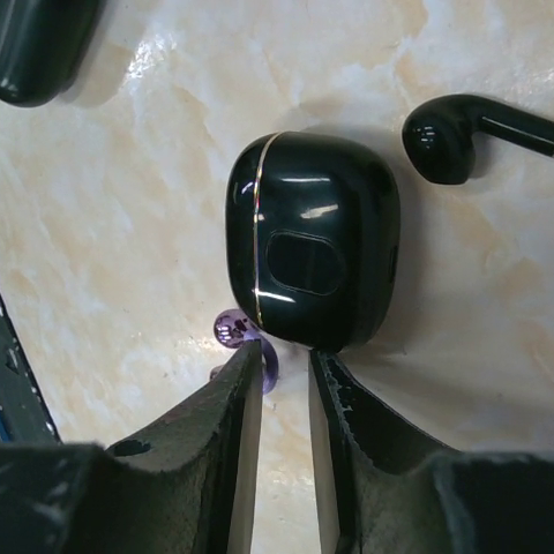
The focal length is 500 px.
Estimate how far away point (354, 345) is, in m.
0.13
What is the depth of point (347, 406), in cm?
9.2
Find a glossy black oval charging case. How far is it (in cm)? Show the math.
Pixel: (314, 204)
Endpoints: (299, 342), (321, 135)
Apparent size = sqrt((321 - 299)^2 + (342 - 135)^2) = 208 px
True size: about 5.1 cm
Distance = focal length * true size / apparent size = 500 * 5.1 / 208 = 12.3 cm
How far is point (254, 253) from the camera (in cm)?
12.5
